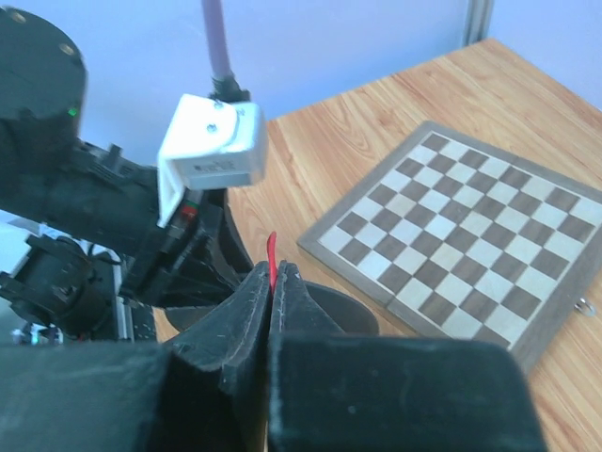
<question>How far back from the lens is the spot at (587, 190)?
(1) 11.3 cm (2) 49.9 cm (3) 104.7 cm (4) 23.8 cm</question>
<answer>(2) 49.9 cm</answer>
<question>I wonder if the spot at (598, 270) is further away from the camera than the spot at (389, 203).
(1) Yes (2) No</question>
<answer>(2) No</answer>
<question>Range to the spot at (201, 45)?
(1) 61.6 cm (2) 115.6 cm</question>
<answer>(1) 61.6 cm</answer>
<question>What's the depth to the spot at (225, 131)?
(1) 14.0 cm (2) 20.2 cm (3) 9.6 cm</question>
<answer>(2) 20.2 cm</answer>
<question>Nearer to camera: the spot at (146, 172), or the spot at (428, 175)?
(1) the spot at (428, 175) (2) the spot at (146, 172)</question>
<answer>(2) the spot at (146, 172)</answer>
